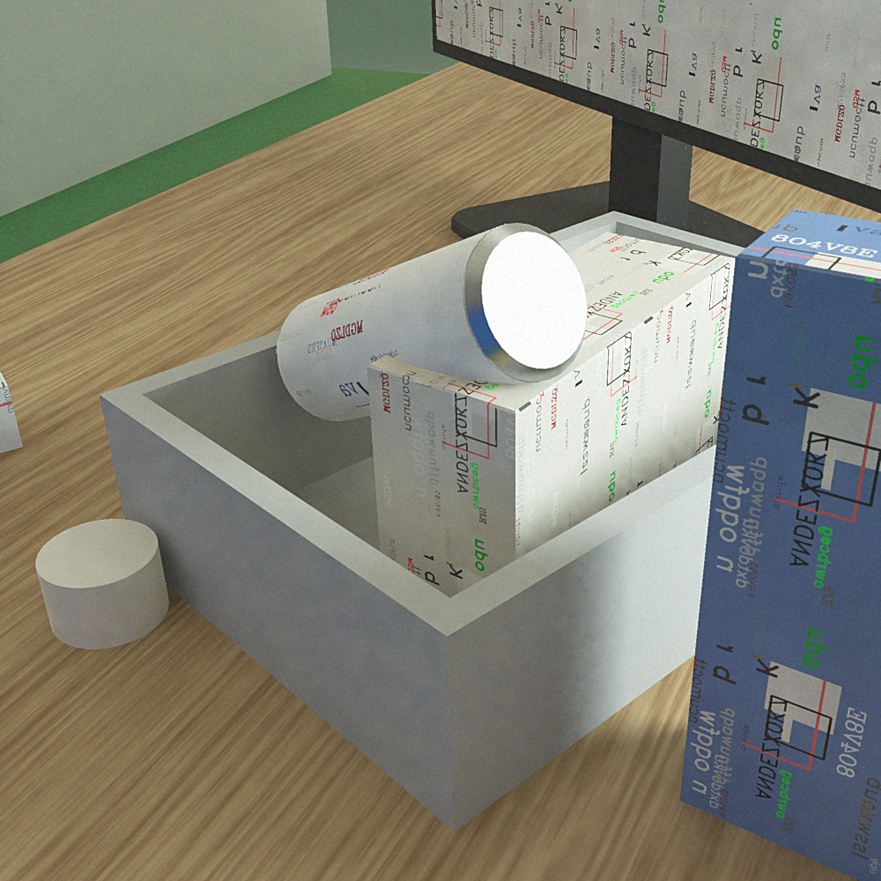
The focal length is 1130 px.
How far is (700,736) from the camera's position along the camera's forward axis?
330 millimetres

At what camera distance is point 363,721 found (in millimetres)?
360

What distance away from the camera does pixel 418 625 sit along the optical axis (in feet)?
1.023

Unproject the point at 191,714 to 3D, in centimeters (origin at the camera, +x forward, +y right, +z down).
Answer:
(38.7, -8.5, 9.4)

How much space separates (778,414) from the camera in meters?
0.270

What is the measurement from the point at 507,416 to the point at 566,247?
232mm

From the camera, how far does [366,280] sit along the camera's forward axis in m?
0.422

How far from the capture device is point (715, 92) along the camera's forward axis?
25.06 inches

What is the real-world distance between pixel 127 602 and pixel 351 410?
0.111 meters

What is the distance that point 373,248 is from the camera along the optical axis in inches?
30.81

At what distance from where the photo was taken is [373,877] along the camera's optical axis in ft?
1.069

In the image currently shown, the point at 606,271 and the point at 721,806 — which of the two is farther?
the point at 606,271

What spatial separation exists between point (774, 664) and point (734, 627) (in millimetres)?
14

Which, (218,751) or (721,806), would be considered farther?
(218,751)

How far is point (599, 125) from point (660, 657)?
0.762m

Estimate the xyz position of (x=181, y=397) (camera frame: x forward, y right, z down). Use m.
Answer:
(0.446, -0.102, -0.017)

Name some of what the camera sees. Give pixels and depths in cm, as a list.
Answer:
- cylinder (103, 583): 40.7 cm
- can (440, 321): 36.9 cm

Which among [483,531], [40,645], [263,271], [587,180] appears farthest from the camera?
[587,180]
